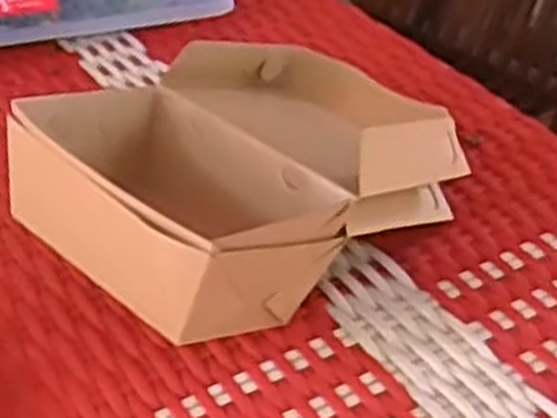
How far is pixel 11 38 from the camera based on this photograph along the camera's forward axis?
65.1cm

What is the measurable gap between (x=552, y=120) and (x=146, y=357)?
885 mm

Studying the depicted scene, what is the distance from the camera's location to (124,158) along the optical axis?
0.500 m

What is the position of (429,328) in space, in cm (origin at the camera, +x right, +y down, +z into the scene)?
(6.8, 5.5, 44.6)

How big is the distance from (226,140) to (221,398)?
0.127 meters

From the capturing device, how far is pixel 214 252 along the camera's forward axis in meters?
0.371

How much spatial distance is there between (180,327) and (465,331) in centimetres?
13.5

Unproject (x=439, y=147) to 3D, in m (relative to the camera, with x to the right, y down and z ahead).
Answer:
(0.078, -0.029, 0.486)

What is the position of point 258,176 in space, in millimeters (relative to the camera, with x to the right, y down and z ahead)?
(-10, -15, 461)

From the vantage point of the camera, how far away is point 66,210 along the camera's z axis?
1.391 feet

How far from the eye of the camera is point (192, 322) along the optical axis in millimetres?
388

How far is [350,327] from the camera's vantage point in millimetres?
449

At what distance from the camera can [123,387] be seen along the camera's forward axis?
0.422 m

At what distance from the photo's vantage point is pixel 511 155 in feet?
1.807

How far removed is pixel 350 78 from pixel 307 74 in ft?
0.083

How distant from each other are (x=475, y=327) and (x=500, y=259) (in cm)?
5.3

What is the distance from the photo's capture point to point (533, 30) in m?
1.236
